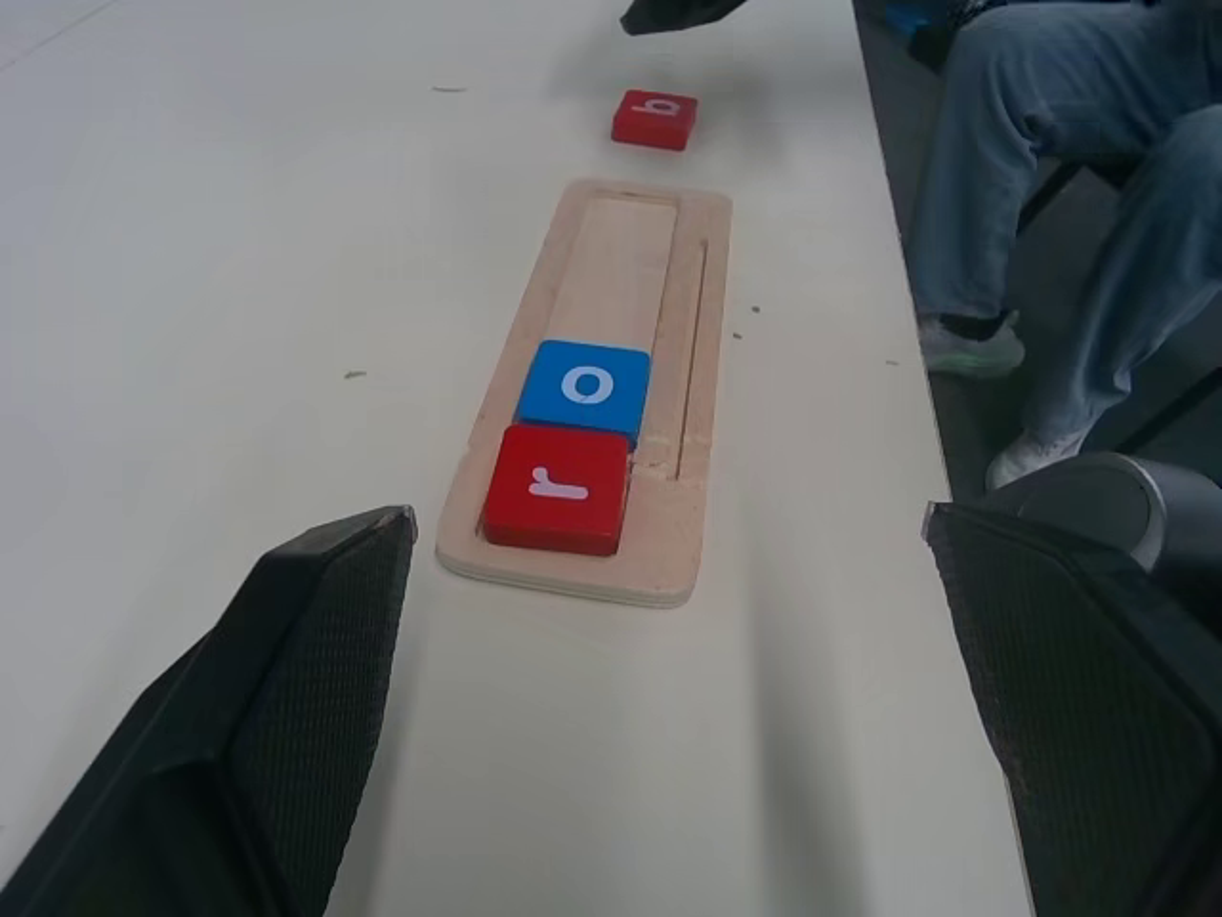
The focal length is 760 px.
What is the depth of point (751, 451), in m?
0.205
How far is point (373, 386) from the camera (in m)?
0.220
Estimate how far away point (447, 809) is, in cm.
14.3
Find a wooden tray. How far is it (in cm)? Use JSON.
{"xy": [631, 268], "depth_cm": 25.2}
